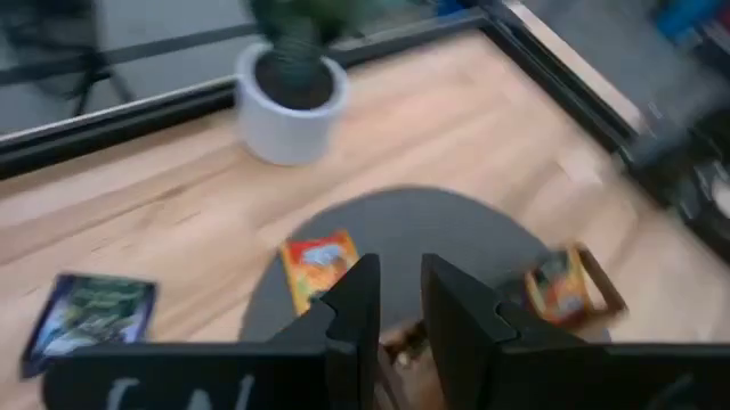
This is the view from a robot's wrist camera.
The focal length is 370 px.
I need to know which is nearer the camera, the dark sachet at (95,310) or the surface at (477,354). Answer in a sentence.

Of the dark sachet at (95,310) and the surface at (477,354), the shallower in depth is the surface at (477,354).

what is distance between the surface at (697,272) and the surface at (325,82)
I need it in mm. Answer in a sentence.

Measured point to point, the surface at (697,272) and the surface at (325,82) are 547 millimeters apart.

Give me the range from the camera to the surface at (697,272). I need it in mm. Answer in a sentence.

The camera is separated from the surface at (697,272) by 494 millimeters.

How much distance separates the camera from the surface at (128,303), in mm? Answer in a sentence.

Measured from the camera, the surface at (128,303) is 261 millimeters away.

